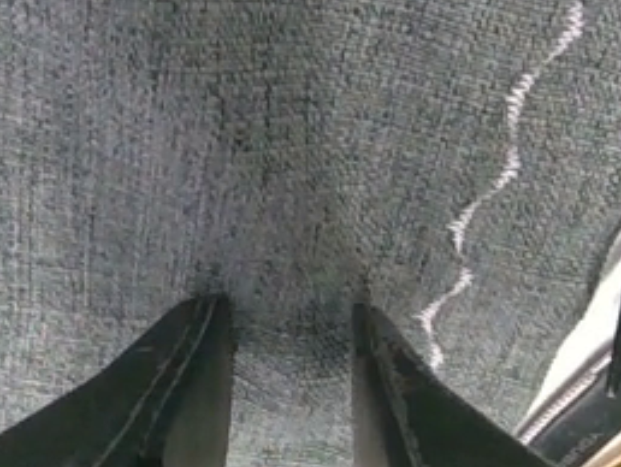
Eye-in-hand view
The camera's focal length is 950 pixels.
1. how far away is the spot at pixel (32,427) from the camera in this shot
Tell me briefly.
From the lens, the spot at pixel (32,427) is about 9.3 centimetres away.
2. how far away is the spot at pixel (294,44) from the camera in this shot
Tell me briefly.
From the lens, the spot at pixel (294,44) is about 11.8 centimetres away.
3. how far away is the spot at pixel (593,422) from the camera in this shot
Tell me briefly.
From the lens, the spot at pixel (593,422) is about 17.6 centimetres away.
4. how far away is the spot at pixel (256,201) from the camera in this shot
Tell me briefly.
From the lens, the spot at pixel (256,201) is about 13.1 centimetres away.
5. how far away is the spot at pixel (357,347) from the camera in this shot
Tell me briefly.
From the lens, the spot at pixel (357,347) is about 13.8 centimetres away.
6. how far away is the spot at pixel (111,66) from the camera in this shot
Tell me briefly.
From the lens, the spot at pixel (111,66) is about 11.5 centimetres away.
